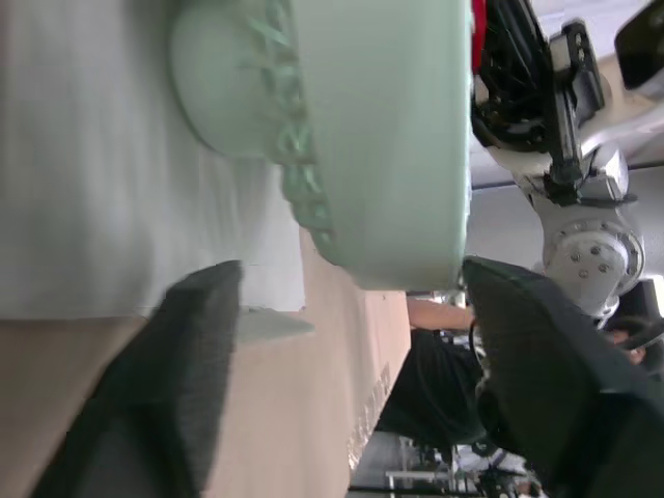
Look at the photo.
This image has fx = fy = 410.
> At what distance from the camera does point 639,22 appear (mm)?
Estimated at 184 millimeters.
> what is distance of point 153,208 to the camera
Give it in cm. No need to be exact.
Point 153,208 sits about 10 centimeters away.
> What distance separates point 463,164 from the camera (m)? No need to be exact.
I'd estimate 0.07 meters.
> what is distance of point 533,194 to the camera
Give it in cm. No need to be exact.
I'd estimate 28 centimeters.
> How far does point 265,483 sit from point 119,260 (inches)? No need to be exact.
Somewhere around 4 inches.
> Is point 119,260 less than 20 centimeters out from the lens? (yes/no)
yes
